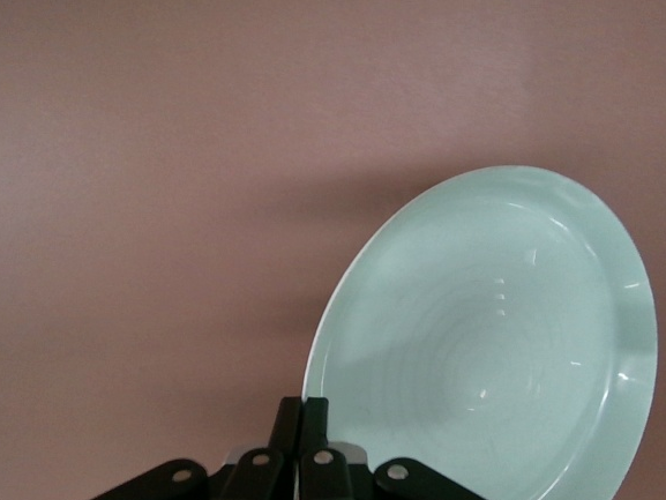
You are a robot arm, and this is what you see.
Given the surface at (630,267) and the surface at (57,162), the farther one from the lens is the surface at (57,162).
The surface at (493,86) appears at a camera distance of 0.275 m.
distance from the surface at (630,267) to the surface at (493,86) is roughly 0.150 m
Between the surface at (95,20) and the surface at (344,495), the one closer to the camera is the surface at (344,495).
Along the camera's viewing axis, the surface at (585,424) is 0.189 m out.
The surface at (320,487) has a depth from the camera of 0.101 m.
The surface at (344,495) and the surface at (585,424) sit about 0.143 m from each other.
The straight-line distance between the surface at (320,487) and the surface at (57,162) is 0.342 m.
